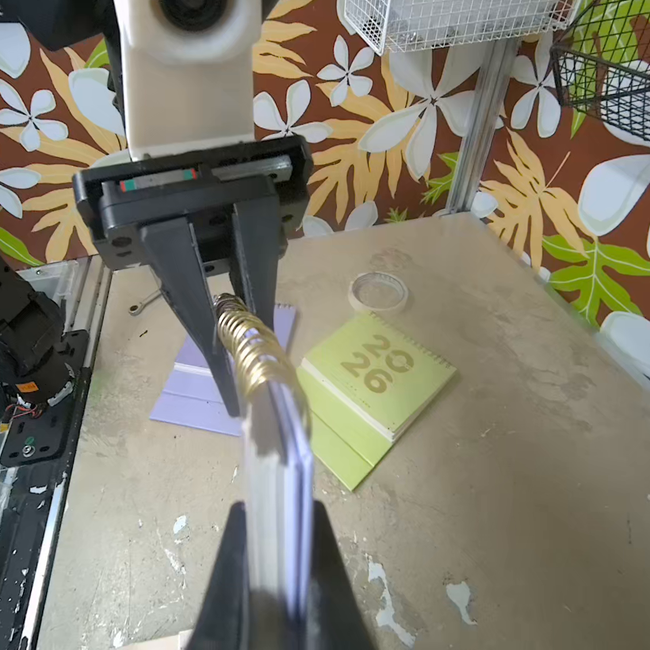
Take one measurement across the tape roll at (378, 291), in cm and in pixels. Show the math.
True span ≈ 9.4 cm
Opposite edges: (348, 292), (408, 292)
Span in the image = 408 − 348 = 60 px
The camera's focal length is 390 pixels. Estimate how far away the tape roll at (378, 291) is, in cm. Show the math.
Depth = focal length × true span / span in the image = 390 × 9.4 / 60 = 61.1 cm
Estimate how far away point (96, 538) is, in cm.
40.5
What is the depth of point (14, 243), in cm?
71.0
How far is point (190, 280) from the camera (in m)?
0.17
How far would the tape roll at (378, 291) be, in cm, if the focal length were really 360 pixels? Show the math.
Depth = focal length × true span / span in the image = 360 × 9.4 / 60 = 56.4 cm
